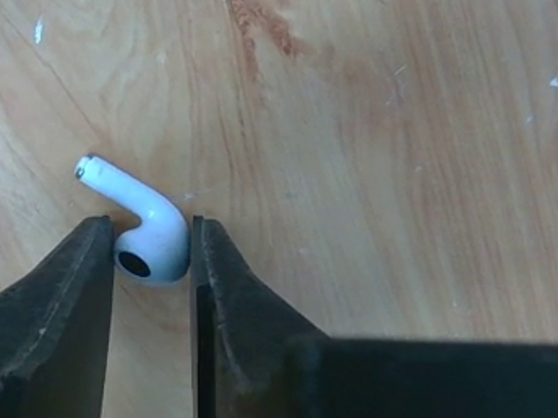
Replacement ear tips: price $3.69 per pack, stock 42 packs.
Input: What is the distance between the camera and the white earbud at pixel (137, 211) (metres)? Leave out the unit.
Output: 0.145
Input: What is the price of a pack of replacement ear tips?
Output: A pack of replacement ear tips costs $3.69.
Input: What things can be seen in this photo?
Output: A white earbud, dark gripper fingers and a wooden surface are in view.
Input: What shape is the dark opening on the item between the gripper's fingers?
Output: Oval
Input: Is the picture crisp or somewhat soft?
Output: The picture is somewhat soft, without much crisp detail.
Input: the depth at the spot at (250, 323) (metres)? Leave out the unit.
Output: 0.089
